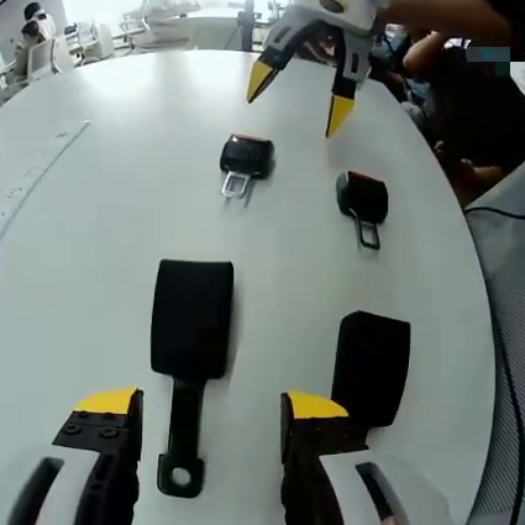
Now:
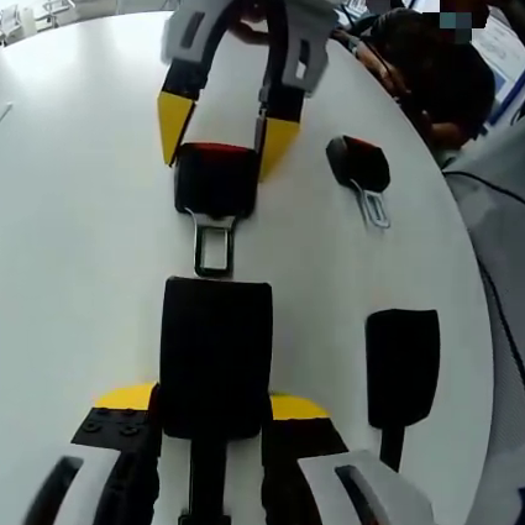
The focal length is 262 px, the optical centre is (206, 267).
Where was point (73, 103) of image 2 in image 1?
[141, 129]
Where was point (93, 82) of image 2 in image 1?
[158, 113]
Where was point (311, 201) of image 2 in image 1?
[312, 223]
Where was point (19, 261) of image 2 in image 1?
[85, 236]
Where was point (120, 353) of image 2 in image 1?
[142, 306]
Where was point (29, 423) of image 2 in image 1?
[59, 346]
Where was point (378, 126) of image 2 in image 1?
[399, 165]
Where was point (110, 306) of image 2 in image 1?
[143, 274]
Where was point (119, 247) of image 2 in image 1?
[158, 237]
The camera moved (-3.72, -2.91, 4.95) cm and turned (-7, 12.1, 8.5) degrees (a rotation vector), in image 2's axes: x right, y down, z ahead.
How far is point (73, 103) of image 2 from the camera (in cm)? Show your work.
Match in image 1: (141, 129)
Lens distortion: too large to triangulate
Estimated depth ~ 20.2 cm
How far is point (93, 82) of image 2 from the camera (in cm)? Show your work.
Match in image 1: (158, 113)
Lens distortion: too large to triangulate
Estimated depth ~ 21.9 cm
